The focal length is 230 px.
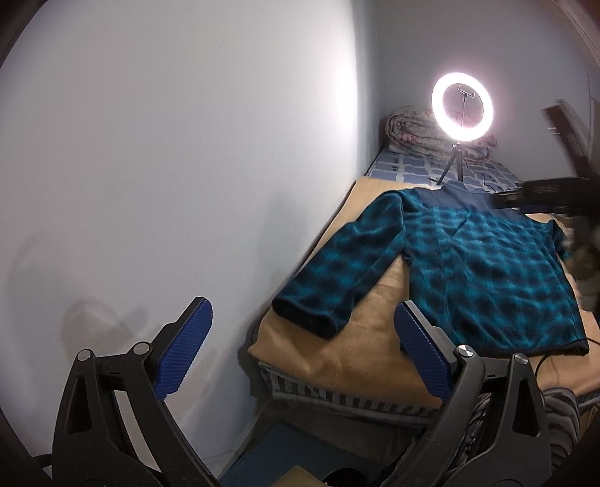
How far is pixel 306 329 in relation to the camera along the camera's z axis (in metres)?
0.32

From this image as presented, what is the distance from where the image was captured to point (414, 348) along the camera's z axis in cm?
8.5

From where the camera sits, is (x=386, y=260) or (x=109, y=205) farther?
(x=386, y=260)

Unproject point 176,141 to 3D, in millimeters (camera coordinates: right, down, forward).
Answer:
(-112, -84, 171)

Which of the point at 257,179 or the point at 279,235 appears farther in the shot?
the point at 279,235

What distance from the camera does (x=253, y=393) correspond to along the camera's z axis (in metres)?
0.36

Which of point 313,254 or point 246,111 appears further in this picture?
point 313,254

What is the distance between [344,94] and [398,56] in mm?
1224

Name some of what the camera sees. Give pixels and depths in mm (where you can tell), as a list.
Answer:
- tan blanket (360, 360): 274 mm
- ring light (462, 107)

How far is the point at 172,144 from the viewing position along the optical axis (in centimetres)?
16.8

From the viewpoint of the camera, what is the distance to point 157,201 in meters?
0.17

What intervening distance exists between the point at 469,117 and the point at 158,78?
0.89 m

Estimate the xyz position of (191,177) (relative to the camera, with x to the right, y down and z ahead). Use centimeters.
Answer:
(-10.7, -5.6, 19.8)

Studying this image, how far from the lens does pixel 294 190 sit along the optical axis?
40.7 cm

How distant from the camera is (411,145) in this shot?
1.16 m

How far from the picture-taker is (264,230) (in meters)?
0.34

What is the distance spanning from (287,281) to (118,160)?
0.35 meters

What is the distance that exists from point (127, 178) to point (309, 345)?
0.29 metres
